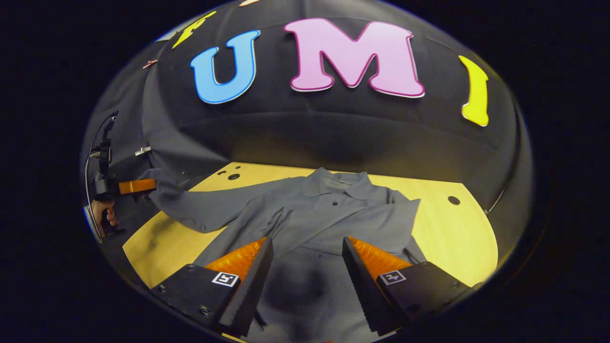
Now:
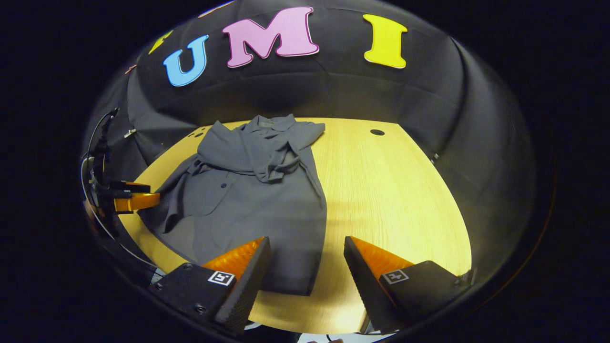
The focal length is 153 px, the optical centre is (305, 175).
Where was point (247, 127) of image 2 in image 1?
[307, 184]
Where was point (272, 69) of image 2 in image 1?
[357, 107]
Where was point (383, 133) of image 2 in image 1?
[459, 202]
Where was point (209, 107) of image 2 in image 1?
[251, 142]
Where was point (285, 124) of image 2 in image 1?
[363, 188]
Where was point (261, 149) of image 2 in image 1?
hidden
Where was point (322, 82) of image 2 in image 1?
[413, 137]
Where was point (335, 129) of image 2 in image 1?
[421, 200]
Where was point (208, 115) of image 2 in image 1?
[248, 151]
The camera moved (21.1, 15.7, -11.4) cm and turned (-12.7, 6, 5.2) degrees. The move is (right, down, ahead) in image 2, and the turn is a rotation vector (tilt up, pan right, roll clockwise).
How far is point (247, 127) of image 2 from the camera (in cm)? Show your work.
Match in image 1: (307, 184)
Lens distortion: too large to triangulate
Estimated depth ≈ 58.7 cm
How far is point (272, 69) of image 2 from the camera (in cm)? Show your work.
Match in image 1: (357, 107)
Lens distortion: too large to triangulate
Estimated depth ≈ 43.7 cm
